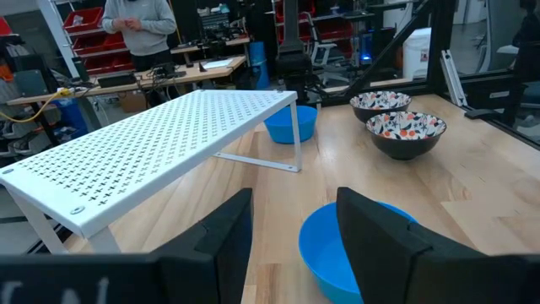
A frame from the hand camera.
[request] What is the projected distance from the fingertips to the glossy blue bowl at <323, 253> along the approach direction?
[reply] Approx. 14.5cm.
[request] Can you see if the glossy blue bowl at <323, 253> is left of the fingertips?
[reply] no
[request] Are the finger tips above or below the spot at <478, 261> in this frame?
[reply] Above.
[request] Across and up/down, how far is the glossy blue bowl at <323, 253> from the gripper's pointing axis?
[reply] Right by 4.5cm, then down by 14.6cm.
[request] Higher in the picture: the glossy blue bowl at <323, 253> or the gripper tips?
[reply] The gripper tips.
